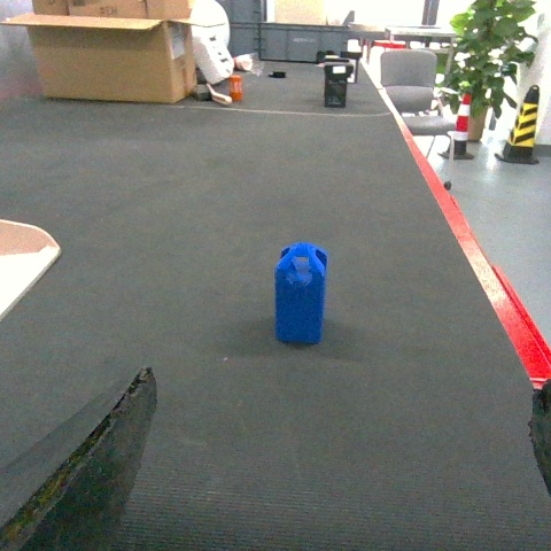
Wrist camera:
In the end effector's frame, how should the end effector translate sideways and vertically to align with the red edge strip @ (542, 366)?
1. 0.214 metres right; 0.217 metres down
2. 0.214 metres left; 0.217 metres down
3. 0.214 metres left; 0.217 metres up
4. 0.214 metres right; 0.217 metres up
1
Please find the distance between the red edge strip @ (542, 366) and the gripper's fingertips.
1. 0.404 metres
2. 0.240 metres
1
